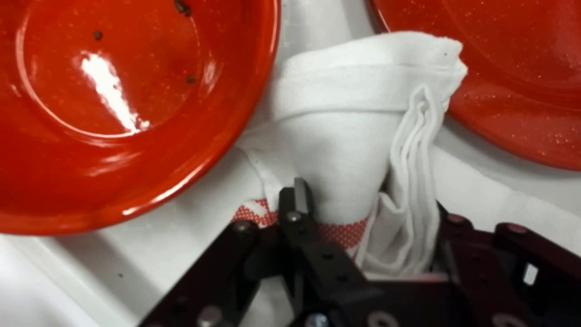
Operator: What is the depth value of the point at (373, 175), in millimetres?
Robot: 137 millimetres
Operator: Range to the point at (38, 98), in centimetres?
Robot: 17 centimetres
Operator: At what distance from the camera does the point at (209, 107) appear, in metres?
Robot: 0.16 metres
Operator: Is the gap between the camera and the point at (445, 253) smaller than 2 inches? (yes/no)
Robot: no
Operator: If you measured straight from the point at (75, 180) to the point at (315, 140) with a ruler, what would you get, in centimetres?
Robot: 11 centimetres
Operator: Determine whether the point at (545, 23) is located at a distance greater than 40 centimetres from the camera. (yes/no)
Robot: no
